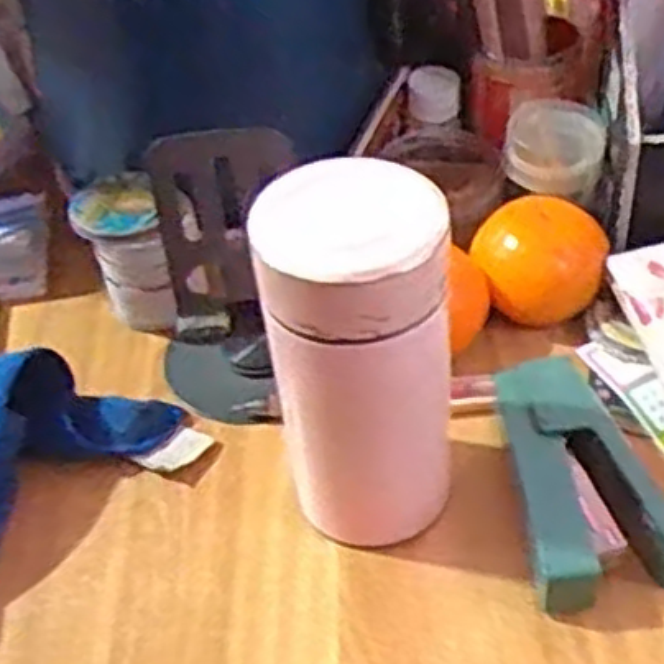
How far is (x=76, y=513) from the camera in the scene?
436 millimetres

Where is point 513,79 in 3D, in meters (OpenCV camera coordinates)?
(0.092, -0.127, 0.517)

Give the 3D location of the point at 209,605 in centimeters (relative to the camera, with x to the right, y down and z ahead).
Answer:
(-4.8, 10.8, 40.2)

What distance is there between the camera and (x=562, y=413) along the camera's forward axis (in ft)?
1.344

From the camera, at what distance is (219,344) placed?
19.41 inches

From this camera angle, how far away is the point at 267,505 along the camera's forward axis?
0.437 m

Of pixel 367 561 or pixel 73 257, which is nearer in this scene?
pixel 367 561

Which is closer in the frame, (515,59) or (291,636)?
(291,636)

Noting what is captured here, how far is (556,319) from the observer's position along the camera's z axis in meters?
0.479

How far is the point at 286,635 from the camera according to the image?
387 mm

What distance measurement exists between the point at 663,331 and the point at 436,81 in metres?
0.204

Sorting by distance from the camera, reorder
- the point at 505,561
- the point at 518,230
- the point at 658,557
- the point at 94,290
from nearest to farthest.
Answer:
1. the point at 658,557
2. the point at 505,561
3. the point at 518,230
4. the point at 94,290

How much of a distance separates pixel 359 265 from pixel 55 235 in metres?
0.260

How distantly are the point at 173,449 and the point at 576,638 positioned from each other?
19.3 centimetres

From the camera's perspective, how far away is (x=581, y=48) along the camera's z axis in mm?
524

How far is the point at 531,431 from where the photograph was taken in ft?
1.354

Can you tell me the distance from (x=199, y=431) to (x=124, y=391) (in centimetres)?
4.4

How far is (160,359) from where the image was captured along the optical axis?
1.672 feet

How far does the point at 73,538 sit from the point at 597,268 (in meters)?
0.265

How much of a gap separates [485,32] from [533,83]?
35 millimetres

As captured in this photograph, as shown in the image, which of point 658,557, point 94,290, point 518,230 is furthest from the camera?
point 94,290

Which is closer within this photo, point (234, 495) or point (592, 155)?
point (234, 495)

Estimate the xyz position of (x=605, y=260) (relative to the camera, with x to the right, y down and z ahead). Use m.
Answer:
(0.130, -0.034, 0.477)
